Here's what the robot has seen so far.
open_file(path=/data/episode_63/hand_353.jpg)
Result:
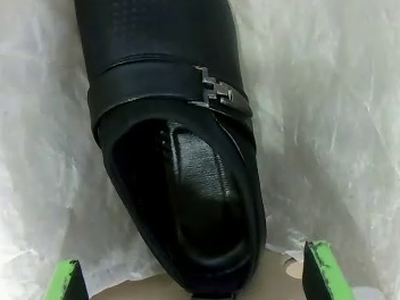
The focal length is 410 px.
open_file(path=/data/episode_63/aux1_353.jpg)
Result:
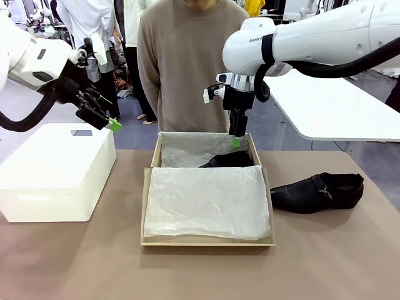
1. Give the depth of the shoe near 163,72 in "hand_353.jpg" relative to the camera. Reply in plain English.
The depth is 19.1cm.
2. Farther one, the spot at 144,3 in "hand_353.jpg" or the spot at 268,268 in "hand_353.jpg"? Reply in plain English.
The spot at 268,268 in "hand_353.jpg" is farther.
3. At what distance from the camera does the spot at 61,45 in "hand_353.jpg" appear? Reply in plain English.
Depth: 21.8cm.
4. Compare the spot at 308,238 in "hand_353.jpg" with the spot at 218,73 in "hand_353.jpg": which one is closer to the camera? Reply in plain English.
The spot at 218,73 in "hand_353.jpg" is in front.
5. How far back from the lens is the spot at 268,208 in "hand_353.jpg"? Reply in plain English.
It's about 29.7cm away.
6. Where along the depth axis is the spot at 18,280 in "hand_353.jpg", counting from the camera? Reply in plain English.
I'd estimate 20.3cm.
